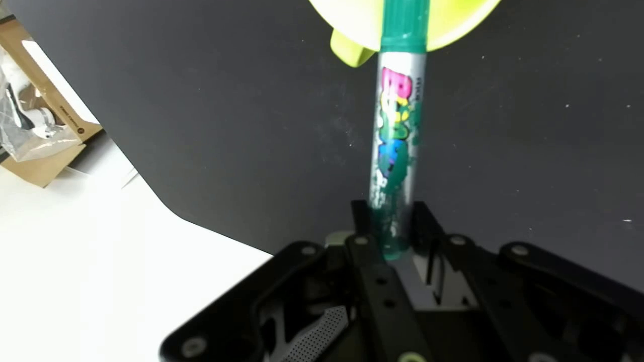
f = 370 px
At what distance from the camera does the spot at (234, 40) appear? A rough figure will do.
Looks like 342 mm.

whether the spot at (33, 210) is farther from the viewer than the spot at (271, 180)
yes

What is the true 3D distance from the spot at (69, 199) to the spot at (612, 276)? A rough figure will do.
Estimated: 2213 mm.

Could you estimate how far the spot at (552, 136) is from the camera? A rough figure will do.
About 240 mm.

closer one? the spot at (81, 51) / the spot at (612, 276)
The spot at (612, 276).

